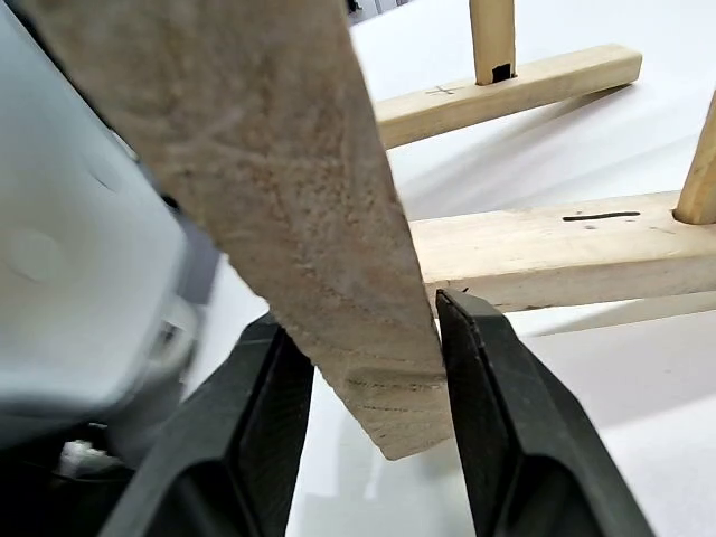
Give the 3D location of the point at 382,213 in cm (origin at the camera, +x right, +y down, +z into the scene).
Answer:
(0.2, -1.3, 6.0)

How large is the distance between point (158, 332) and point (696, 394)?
259 millimetres

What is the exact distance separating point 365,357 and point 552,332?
98mm

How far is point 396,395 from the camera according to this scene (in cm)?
9.2

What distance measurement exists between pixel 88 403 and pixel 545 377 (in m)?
0.20

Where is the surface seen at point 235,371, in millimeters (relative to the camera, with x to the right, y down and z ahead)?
(-25, 16, 62)

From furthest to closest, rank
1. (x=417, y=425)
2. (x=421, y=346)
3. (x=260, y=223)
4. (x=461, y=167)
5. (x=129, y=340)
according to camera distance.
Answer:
1. (x=461, y=167)
2. (x=129, y=340)
3. (x=417, y=425)
4. (x=421, y=346)
5. (x=260, y=223)

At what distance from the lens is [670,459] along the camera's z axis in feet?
0.36

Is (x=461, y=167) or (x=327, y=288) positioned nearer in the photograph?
(x=327, y=288)

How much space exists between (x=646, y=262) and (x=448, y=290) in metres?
0.08

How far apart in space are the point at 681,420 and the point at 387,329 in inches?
4.52

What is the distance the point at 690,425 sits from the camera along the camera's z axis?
0.11 m

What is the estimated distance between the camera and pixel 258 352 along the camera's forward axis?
0.07m

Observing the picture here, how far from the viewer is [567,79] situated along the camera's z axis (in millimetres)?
232

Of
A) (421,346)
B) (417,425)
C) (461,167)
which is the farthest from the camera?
(461,167)

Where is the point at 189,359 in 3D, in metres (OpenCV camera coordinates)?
(-0.128, 0.052, 0.237)

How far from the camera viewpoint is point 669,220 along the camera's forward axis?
0.12 meters

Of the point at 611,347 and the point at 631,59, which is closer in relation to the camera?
the point at 611,347

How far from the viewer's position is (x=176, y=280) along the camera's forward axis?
22.8cm

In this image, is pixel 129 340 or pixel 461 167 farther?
pixel 461 167

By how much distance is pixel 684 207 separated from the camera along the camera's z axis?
4.85 inches

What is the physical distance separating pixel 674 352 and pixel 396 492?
115mm

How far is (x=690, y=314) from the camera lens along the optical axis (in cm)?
12.6
